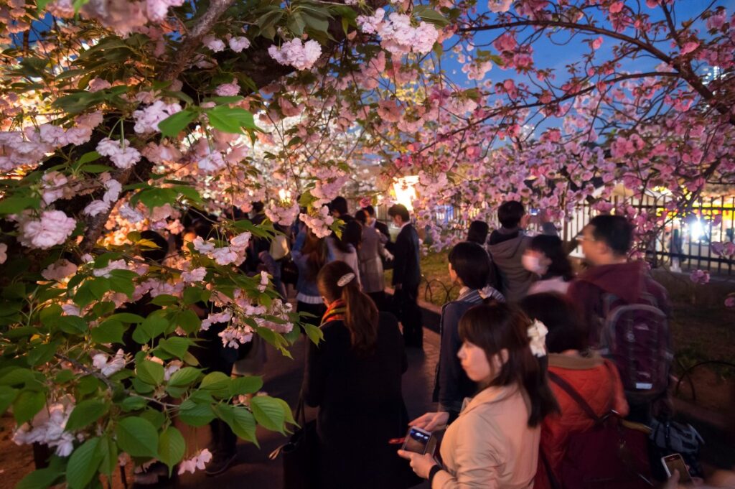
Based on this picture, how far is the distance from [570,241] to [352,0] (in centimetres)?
954

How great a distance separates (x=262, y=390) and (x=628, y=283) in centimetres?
452

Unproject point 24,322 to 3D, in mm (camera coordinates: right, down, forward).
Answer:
(-1440, 329, 2035)

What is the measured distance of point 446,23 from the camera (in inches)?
90.9

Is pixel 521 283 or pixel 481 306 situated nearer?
pixel 481 306

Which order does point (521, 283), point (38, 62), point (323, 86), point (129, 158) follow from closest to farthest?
point (129, 158) < point (38, 62) < point (323, 86) < point (521, 283)

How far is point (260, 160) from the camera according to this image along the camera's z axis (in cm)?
2869

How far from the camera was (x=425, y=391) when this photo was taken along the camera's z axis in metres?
6.02

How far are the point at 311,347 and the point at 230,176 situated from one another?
121cm

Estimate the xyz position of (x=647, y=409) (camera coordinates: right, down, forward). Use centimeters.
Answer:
(160, 94, 277)

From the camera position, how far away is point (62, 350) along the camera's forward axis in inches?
74.2

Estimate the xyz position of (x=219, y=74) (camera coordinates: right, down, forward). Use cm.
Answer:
(-70, -81, 231)

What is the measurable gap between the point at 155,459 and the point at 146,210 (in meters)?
1.40

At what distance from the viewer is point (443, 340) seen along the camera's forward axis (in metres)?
3.39

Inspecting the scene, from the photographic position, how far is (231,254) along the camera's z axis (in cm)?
224

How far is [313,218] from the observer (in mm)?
3396

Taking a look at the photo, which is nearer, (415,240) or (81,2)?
(81,2)

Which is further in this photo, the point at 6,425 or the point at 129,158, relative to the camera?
the point at 6,425

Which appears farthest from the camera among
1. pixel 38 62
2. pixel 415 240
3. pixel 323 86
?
pixel 415 240

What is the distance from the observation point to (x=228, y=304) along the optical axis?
2.41 metres

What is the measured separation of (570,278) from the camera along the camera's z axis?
4.38m

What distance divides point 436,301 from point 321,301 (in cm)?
437

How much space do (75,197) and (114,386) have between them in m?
1.05
